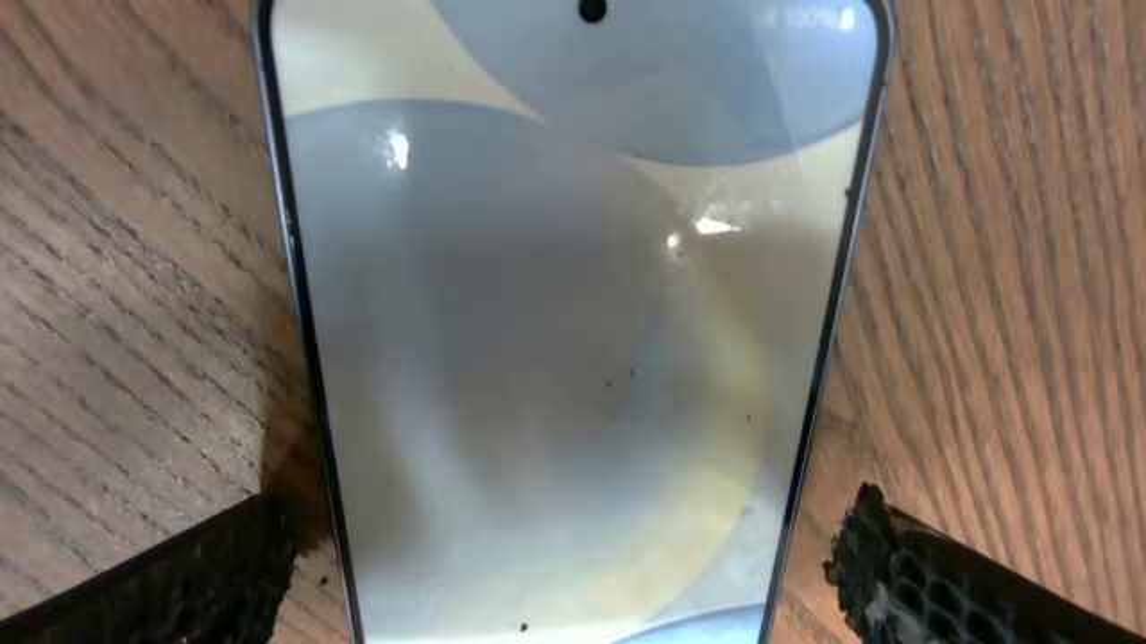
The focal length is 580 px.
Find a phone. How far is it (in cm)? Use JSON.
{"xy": [570, 167], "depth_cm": 7.2}
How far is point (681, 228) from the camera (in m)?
0.077
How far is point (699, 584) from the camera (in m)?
0.103
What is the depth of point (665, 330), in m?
0.082
